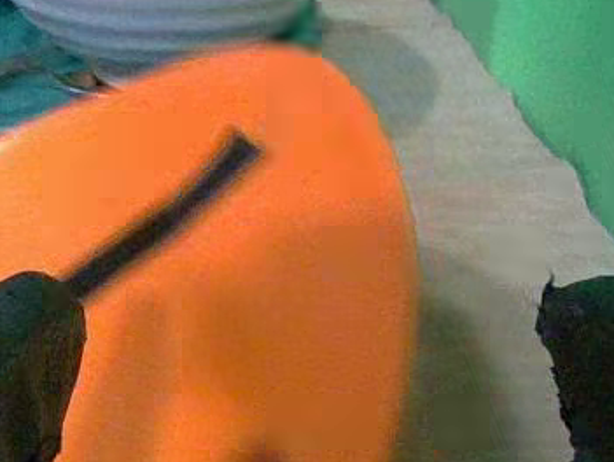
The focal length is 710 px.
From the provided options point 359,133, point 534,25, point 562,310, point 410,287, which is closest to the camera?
point 562,310

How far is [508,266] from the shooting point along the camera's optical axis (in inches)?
9.47

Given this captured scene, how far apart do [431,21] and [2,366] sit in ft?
1.186

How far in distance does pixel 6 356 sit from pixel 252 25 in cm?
22.4

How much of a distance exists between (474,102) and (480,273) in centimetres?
11.5

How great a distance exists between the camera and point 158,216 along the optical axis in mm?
183

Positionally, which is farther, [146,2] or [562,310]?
[146,2]

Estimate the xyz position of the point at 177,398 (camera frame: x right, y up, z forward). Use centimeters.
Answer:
(-2.6, -3.3, 13.8)

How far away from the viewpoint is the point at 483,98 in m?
0.327

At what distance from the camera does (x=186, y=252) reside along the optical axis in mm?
167

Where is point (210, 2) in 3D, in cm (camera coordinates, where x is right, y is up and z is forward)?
(-3.5, 8.2, 25.5)

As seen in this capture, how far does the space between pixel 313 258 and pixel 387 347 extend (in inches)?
1.19

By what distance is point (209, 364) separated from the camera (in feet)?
0.459

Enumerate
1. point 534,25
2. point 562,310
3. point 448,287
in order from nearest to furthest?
point 562,310, point 448,287, point 534,25

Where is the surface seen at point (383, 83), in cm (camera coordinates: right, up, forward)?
(3.6, 7.0, 34.0)

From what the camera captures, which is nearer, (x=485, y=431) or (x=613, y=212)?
(x=485, y=431)

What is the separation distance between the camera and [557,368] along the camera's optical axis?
97 millimetres

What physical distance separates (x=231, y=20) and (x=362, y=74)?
99 mm

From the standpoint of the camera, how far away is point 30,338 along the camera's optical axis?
0.081m

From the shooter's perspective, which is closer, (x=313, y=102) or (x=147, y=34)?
(x=313, y=102)

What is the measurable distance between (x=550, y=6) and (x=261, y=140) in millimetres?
162

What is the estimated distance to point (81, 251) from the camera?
7.52 inches

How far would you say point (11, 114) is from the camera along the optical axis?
0.307 m
